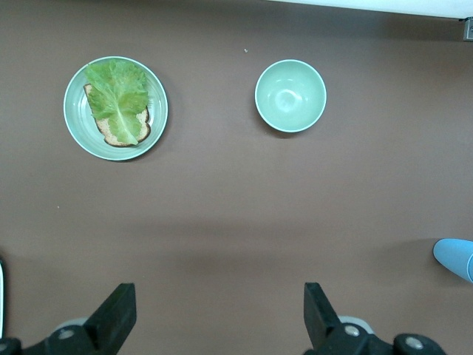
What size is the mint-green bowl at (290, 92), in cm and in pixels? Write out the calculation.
True size ≈ 13.5 cm
Opposite edges: (290, 59), (290, 132)
Apparent size = 132 - 59 = 73 px
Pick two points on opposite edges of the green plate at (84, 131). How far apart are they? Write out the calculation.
True size ≈ 19.9 cm
Opposite edges: (63, 108), (167, 108)
Apparent size = 167 - 63 = 104 px
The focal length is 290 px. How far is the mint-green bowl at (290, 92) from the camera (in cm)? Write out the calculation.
Distance from the camera = focal length × true size / apparent size = 290 × 13.5 / 73 = 53.6 cm
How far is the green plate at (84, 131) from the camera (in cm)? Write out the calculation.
Distance from the camera = focal length × true size / apparent size = 290 × 19.9 / 104 = 55.5 cm
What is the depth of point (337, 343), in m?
0.097
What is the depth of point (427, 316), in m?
0.619
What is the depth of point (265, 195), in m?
0.594
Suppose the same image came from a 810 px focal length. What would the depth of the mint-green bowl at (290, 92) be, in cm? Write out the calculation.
Distance from the camera = focal length × true size / apparent size = 810 × 13.5 / 73 = 149.8 cm
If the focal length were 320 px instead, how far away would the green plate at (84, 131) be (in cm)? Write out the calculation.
Distance from the camera = focal length × true size / apparent size = 320 × 19.9 / 104 = 61.2 cm
